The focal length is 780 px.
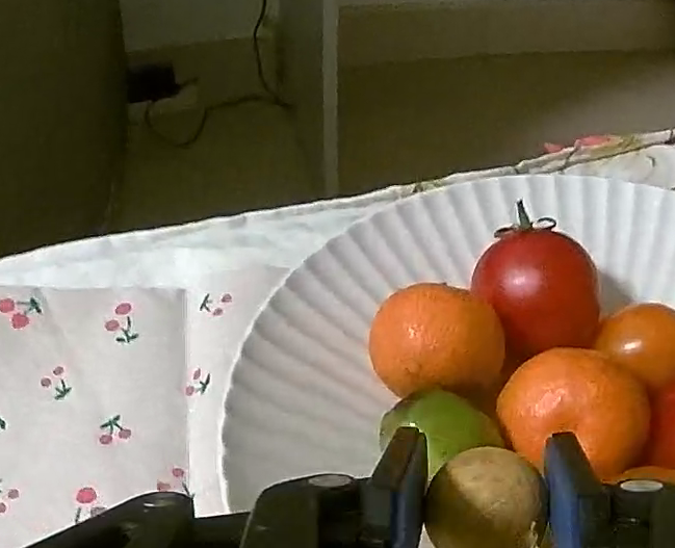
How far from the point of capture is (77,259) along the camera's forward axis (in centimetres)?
29.7

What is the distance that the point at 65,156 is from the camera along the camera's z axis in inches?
23.99

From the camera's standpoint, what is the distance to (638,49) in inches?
50.35

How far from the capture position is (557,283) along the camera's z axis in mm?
217

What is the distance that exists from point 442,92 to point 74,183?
653 millimetres

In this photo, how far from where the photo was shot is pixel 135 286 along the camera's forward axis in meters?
0.29

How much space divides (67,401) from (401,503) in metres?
0.17

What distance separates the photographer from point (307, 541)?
0.295 feet

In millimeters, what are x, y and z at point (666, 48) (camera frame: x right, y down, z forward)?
(589, -419, 1281)

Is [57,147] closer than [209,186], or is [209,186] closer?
[57,147]

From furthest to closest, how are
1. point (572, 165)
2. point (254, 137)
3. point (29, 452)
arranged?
1. point (254, 137)
2. point (572, 165)
3. point (29, 452)

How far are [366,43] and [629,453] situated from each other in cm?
107.9

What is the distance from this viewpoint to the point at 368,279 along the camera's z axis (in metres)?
0.24

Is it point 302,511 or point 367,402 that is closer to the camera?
point 302,511

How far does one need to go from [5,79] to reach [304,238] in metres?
0.26

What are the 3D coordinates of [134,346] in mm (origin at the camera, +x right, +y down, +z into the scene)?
(-73, 25, 268)

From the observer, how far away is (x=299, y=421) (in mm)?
201

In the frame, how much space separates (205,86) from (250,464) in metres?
0.99

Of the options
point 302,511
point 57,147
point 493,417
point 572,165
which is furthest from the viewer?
point 57,147

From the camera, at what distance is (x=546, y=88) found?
1.16m

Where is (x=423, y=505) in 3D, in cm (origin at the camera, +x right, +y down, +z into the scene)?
(1.4, 4.1, 13.3)

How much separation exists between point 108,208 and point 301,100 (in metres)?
0.26

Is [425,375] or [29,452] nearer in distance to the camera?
[425,375]
